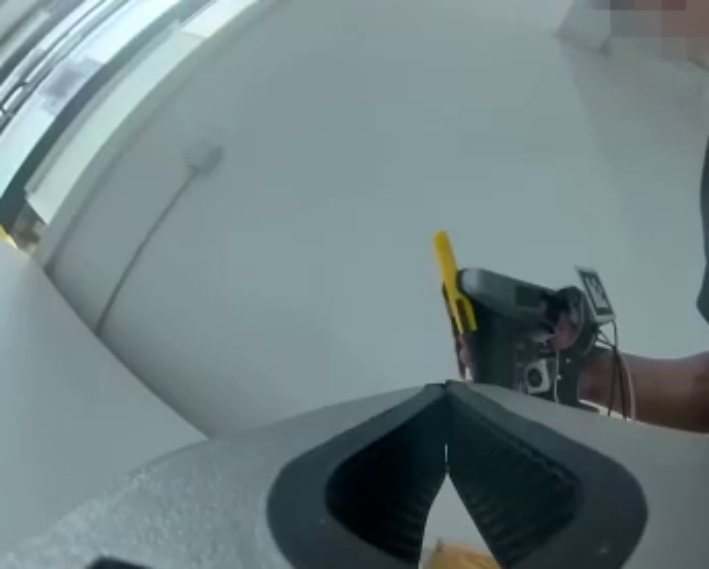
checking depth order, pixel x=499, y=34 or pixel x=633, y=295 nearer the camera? Pixel x=633, y=295.
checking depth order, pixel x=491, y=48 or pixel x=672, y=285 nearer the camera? Pixel x=672, y=285.
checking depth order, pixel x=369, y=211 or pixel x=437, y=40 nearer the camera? Pixel x=369, y=211.
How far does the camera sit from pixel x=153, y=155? 80.4 cm.
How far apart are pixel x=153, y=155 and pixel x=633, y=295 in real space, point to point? 137.2 cm.
